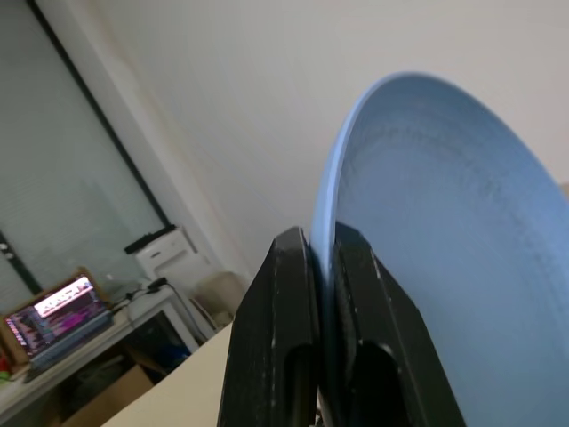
Q: At what distance from the camera does pixel (336, 398) appear?
(A) 11 centimetres
(B) 7 centimetres
(C) 4 centimetres
A: B
Q: Which is the more distant of pixel (557, 282) and pixel (288, 290)?
(A) pixel (557, 282)
(B) pixel (288, 290)
A: A
Q: please estimate depth for pixel (442, 169)
(A) 17 centimetres
(B) 33 centimetres
(C) 65 centimetres
A: A
Q: How far off is pixel (543, 338) from whoever took this picture?
(A) 16 centimetres
(B) 9 centimetres
A: A
Q: I want to know how far pixel (514, 287) is from the camera.
(A) 36 centimetres
(B) 72 centimetres
(C) 17 centimetres
A: C
